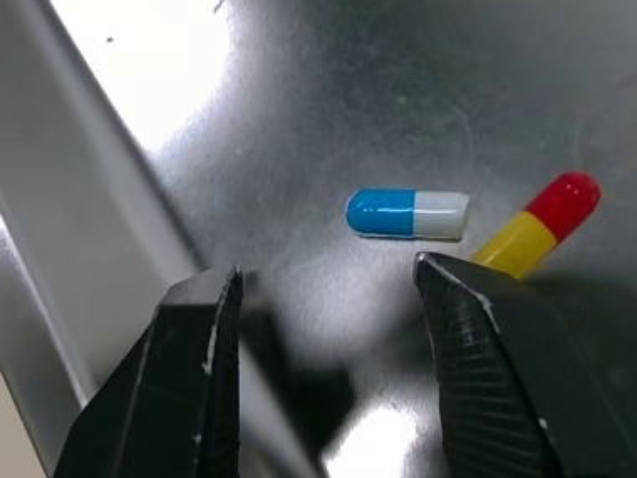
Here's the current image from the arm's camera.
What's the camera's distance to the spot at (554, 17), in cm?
11.3 cm

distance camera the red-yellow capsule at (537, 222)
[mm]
104 mm

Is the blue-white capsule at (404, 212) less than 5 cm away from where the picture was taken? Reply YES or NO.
NO

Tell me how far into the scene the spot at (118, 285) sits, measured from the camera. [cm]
10.4 cm

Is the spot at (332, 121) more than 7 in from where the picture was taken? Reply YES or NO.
NO

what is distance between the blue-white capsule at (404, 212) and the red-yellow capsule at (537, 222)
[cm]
2.0 cm

